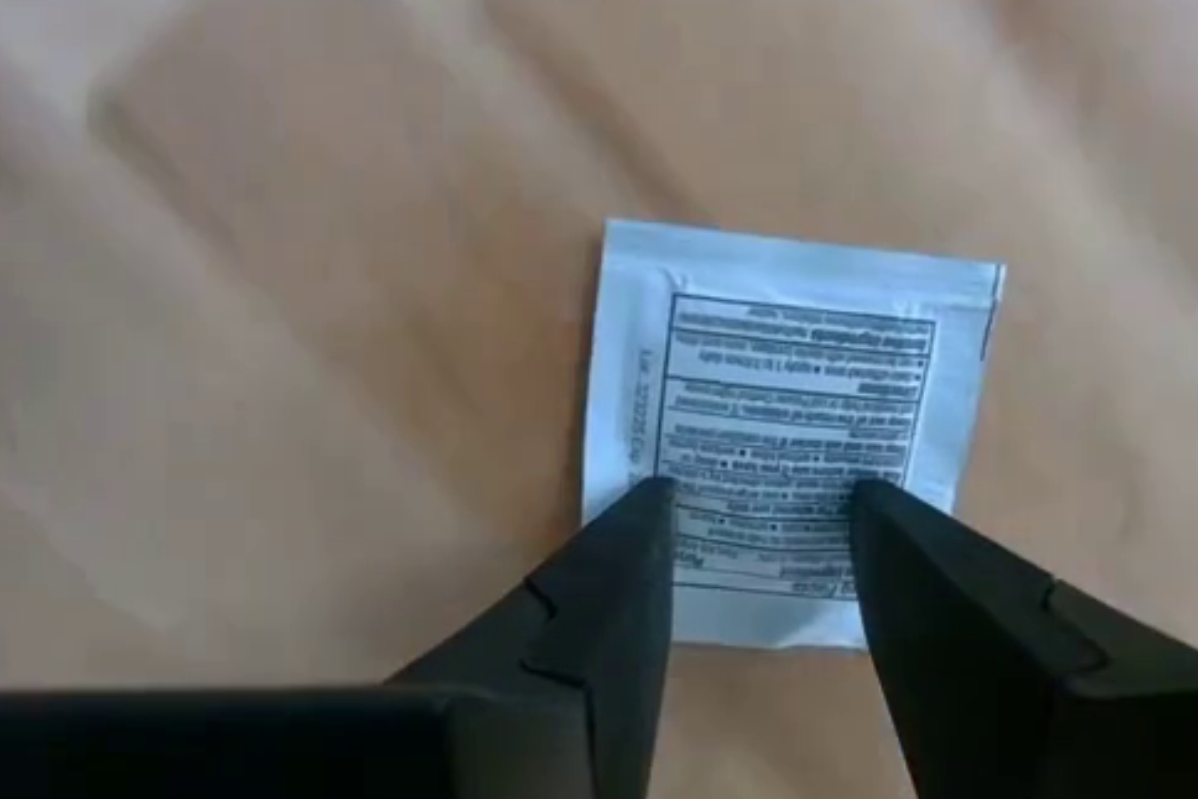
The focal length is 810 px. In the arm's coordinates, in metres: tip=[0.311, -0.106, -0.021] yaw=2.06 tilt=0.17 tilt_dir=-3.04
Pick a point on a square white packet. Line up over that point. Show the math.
Square white packet: pixel (785, 421)
Going straight down, the gripper lands at: (774, 507)
Error right in the image ≈ 0.001 m
Error up in the image ≈ 0.012 m
Image right, in the arm's axes = (cos(yaw), sin(yaw)) = (cos(2.06), sin(2.06)) = (-0.470, 0.883)
Image up, in the arm's axes = (-sin(yaw), cos(yaw)) = (-0.883, -0.470)
Move = error right × image right + error up × image up = 0.001 × (-0.470, 0.883) + 0.012 × (-0.883, -0.470) = (-0.011, -0.005) m
New position = tip + move = (0.311, -0.106) + (-0.011, -0.005) = (0.300, -0.111) m
Length of the move = √((-0.011)² + (-0.005)²) = 0.012 m
Lined up before moving (within 0.02 m)? 0.012 < 0.02, so yes
